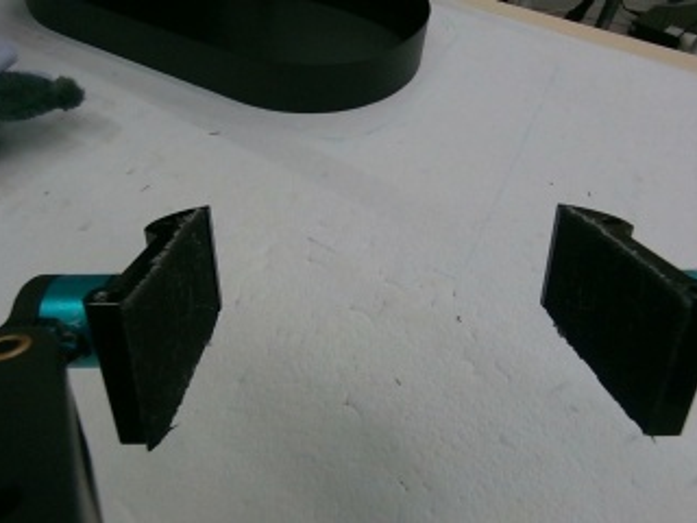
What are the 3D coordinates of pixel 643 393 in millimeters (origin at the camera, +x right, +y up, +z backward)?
(51, -23, -82)

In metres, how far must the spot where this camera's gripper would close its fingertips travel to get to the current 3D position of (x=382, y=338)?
0.070

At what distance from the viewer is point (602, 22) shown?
3.132 feet

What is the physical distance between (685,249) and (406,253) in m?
0.128

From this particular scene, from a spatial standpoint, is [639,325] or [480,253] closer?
[639,325]

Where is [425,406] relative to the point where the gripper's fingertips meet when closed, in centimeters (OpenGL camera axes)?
(1.9, -4.3, -5.0)

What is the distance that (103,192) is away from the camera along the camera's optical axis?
8.57 inches

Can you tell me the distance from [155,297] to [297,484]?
91mm

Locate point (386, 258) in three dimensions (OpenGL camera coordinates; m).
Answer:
(0.016, 0.001, -0.202)

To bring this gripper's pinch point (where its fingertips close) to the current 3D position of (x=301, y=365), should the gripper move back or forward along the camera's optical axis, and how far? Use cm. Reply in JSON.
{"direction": "forward", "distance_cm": 5.7}

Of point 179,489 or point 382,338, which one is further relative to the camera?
point 382,338

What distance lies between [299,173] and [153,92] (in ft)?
0.356

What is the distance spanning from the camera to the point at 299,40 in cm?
31.4

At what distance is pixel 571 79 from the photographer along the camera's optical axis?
0.304m

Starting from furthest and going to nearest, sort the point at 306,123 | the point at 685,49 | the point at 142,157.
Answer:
1. the point at 685,49
2. the point at 306,123
3. the point at 142,157

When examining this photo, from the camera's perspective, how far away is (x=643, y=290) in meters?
0.081

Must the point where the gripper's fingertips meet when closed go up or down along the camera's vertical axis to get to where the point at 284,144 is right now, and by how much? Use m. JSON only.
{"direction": "up", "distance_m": 0.067}

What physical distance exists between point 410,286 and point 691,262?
128 mm

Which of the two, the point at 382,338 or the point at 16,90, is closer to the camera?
the point at 382,338

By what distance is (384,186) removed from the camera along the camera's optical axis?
23.0cm

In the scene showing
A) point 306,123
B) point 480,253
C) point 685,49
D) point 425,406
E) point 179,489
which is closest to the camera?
point 179,489

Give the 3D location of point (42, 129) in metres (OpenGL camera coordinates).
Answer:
(-0.159, 0.069, -0.243)

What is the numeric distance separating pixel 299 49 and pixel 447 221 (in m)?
0.168

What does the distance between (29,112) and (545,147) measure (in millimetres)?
259

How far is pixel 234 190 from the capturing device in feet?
0.732

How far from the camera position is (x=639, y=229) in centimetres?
22.1

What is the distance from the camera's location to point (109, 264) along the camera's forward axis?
0.192 m
